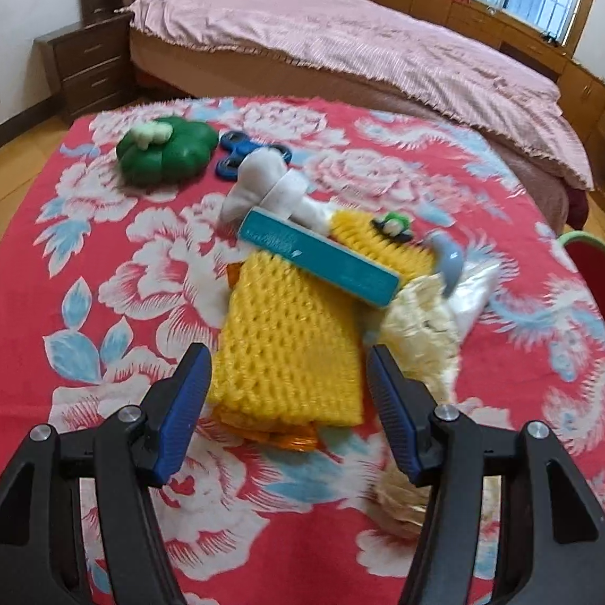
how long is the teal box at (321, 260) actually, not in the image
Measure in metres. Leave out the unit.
0.089
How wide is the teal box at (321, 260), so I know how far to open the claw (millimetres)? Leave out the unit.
20
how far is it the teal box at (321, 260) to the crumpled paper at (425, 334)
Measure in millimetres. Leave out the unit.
63
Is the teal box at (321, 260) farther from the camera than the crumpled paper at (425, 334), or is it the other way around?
teal box
